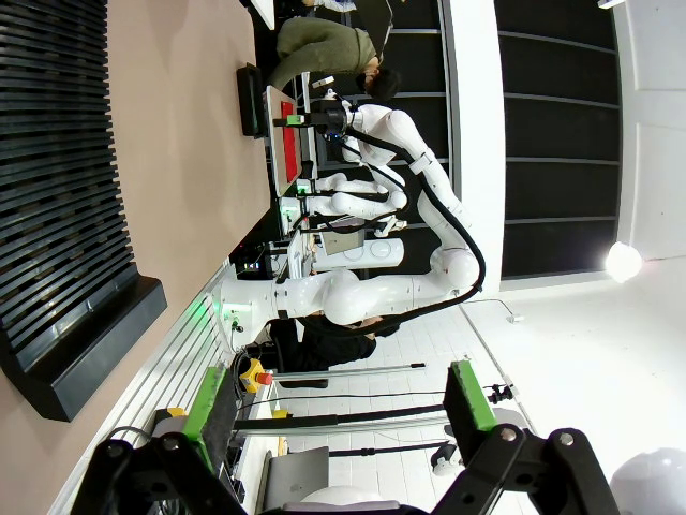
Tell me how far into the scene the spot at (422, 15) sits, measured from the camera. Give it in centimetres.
Roughly 422.9 cm from the viewpoint.
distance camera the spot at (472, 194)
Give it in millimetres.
Roughly 4860 mm.
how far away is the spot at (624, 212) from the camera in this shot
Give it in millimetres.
Depth: 4993 mm.
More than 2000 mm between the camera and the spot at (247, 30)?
No.
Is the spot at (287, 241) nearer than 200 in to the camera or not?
Yes.
